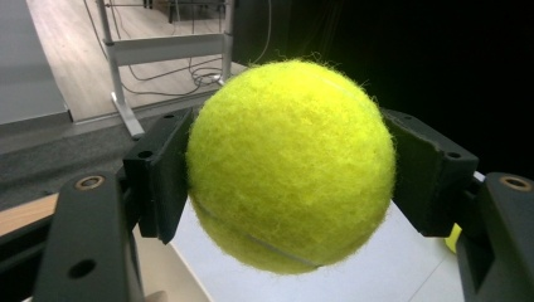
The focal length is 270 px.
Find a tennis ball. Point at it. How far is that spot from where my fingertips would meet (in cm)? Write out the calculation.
Where the fingertips would meet: pixel (278, 139), depth ≈ 10.8 cm
Tennis ball: pixel (290, 155), depth ≈ 7.6 cm
Ahead = object depth − fingertip depth = 7.6 − 10.8 = -3.2 cm
Right of the fingertips ≈ 0.2 cm
Down from the fingertips ≈ 0.6 cm
Total distance = √(ahead² + right² + down²) = √((-3.2)² + 0.2² + 0.6²) = 3.3 cm
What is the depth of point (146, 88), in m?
1.966
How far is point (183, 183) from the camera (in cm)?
9.6
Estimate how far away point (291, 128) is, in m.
0.076
